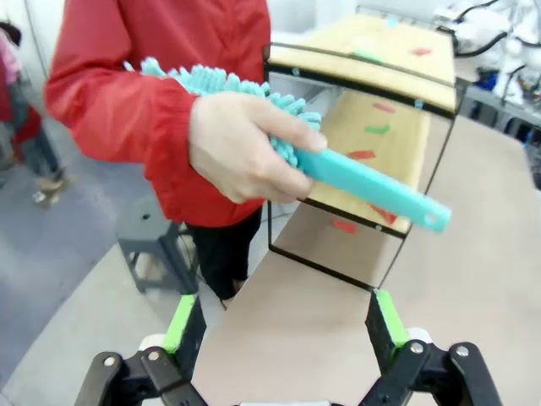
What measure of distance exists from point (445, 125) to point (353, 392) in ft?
2.80

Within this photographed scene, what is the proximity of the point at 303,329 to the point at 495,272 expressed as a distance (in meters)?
0.41

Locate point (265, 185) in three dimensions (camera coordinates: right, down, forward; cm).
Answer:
(-0.8, -1.9, 25.3)

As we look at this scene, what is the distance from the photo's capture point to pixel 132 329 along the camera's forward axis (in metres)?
1.29

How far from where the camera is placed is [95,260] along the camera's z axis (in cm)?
154.9

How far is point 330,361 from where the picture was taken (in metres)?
0.41

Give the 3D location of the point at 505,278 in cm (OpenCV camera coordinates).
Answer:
(46.6, 14.1, 48.6)

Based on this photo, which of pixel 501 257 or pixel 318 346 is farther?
pixel 501 257

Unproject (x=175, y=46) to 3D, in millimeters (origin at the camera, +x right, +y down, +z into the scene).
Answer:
(-163, -267, 438)

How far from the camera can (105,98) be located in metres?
0.27

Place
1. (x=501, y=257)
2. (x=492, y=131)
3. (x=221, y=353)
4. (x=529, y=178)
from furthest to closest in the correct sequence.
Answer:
(x=492, y=131) → (x=529, y=178) → (x=501, y=257) → (x=221, y=353)

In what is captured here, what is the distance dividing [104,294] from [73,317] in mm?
223

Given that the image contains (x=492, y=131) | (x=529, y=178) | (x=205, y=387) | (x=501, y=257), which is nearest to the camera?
(x=205, y=387)

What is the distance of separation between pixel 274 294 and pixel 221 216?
0.913ft

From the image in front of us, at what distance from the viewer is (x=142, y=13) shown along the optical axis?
37.6cm

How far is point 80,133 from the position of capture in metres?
0.29

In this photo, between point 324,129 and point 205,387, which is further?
point 324,129

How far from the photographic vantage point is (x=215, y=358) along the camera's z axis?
41.5 centimetres

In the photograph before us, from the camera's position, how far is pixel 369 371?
1.301 ft

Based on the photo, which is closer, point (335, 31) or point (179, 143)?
point (179, 143)

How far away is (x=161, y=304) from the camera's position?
1.39m

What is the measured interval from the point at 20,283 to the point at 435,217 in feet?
6.96

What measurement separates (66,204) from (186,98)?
2133 mm
